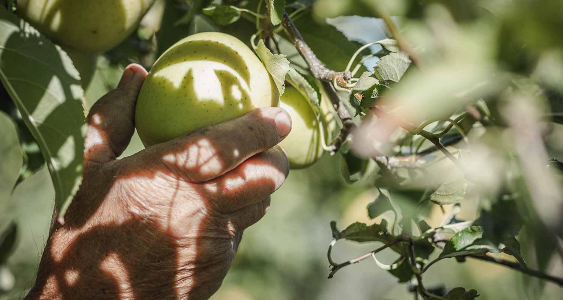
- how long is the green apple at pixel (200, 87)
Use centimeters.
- 7.4 centimeters
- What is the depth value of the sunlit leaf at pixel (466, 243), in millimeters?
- 377 millimeters
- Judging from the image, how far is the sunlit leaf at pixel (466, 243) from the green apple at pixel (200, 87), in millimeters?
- 178 millimeters
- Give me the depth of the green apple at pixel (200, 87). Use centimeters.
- 34.4 centimeters
